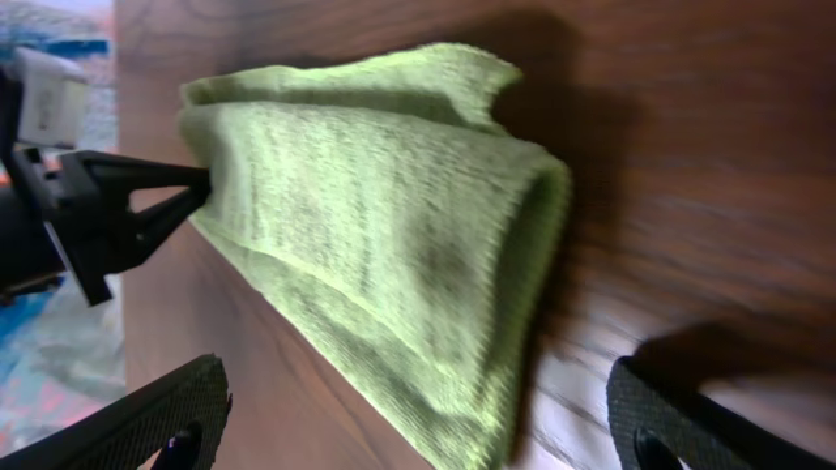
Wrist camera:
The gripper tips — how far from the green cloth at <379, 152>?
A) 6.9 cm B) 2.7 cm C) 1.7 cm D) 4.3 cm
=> A
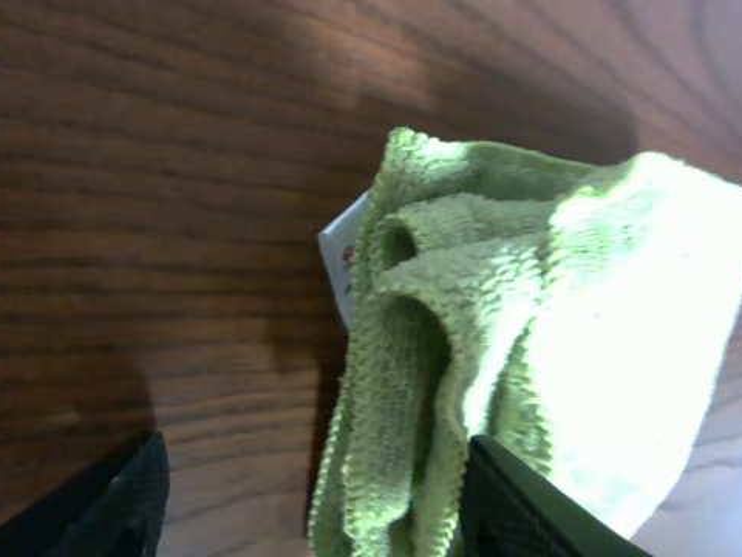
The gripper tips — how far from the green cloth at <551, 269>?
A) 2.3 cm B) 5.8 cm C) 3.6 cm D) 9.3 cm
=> B
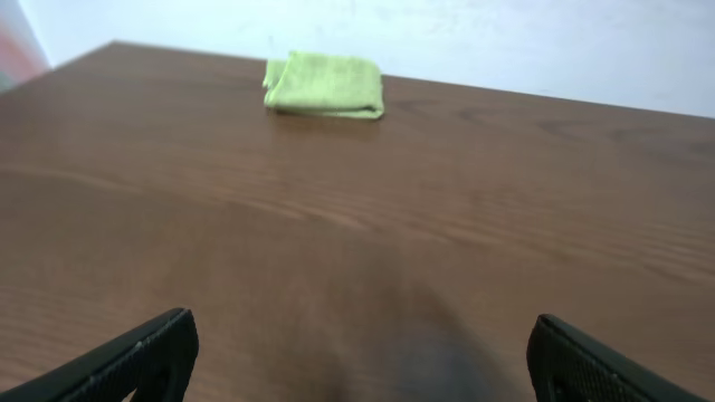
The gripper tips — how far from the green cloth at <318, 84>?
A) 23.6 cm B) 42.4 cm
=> B
